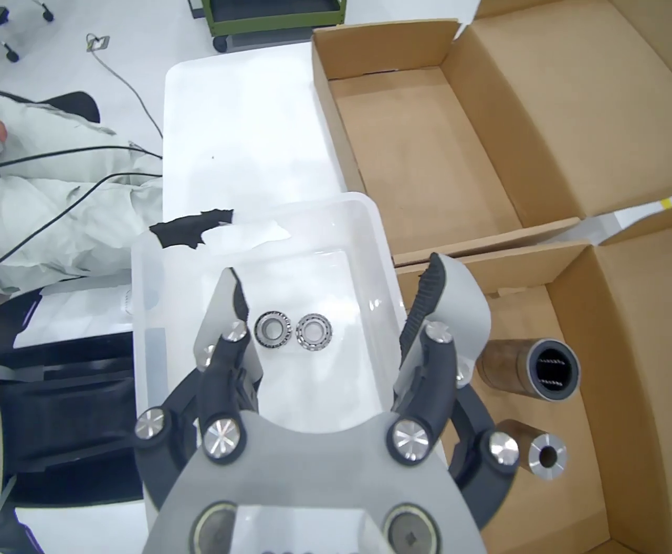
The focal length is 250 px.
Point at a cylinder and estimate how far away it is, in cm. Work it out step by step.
Location: (556, 380)
Edges: (523, 395), (536, 339)
Span in the image = sqrt((536 - 523)**2 + (395 - 339)**2) = 57 px
Physical span ~ 4.7 cm
Distance = focal length * physical span / span in the image = 250 * 4.7 / 57 = 20.6 cm
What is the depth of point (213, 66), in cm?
36.8
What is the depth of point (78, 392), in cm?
47.5
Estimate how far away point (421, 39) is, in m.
0.32
